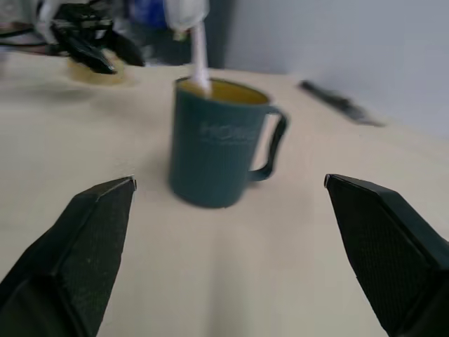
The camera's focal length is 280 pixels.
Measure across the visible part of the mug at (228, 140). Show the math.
Real span ≈ 11.1 cm
Edges: (224, 207), (233, 82)
Span in the image = √((233 - 224)² + (207 - 82)²) = 125 px
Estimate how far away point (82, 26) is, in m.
0.303
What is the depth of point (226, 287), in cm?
17.7
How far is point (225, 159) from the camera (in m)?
0.207
